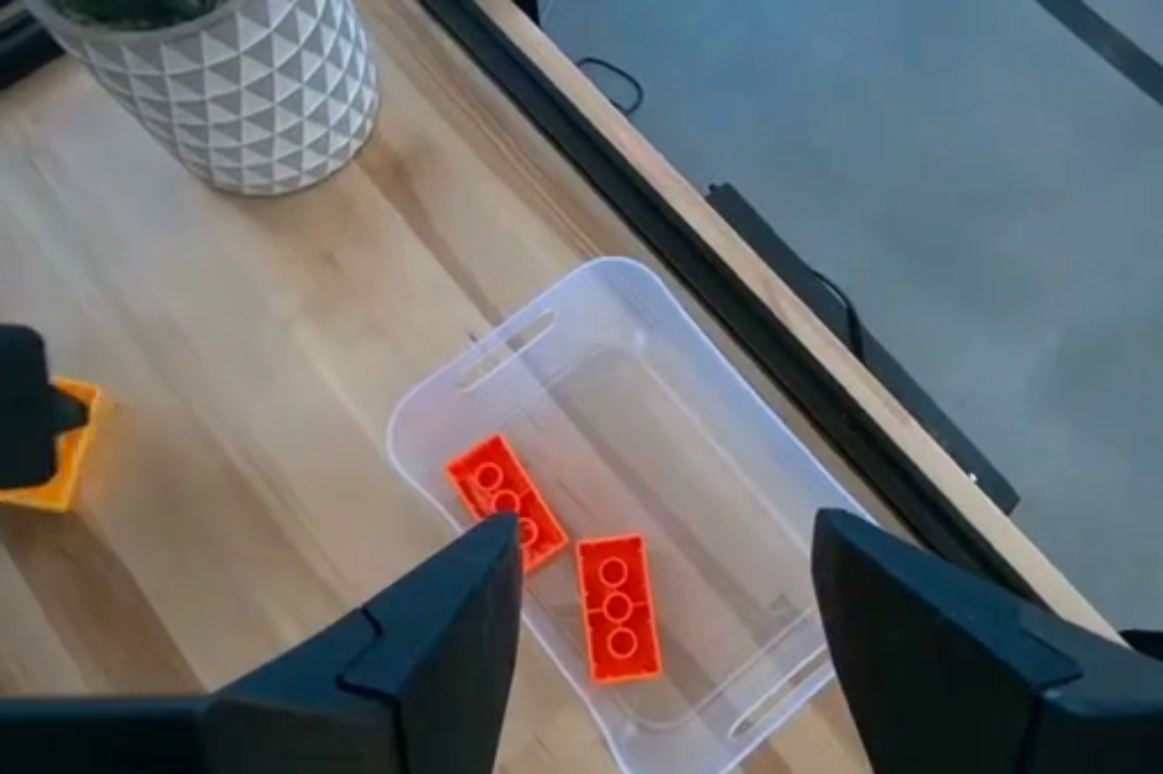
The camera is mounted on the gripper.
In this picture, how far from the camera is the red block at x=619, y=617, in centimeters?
35.3

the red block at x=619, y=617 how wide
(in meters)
0.034

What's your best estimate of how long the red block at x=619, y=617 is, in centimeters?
6.4

